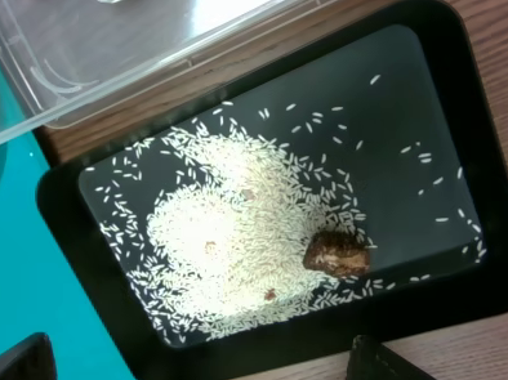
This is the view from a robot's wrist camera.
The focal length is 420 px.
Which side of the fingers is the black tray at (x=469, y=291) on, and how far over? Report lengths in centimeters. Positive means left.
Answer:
-18
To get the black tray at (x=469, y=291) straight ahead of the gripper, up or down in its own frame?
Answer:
down
